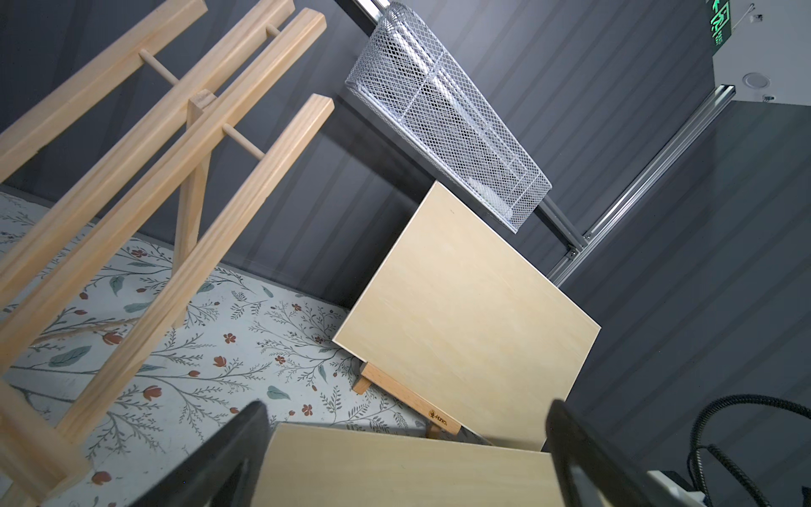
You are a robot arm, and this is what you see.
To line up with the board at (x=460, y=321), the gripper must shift right.
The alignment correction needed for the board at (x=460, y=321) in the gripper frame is 9.6 centimeters to the right and 23.3 centimeters down.
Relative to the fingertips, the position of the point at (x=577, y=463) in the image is lower.
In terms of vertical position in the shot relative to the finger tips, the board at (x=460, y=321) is further up.
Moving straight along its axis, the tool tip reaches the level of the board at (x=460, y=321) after 32.8 centimeters.
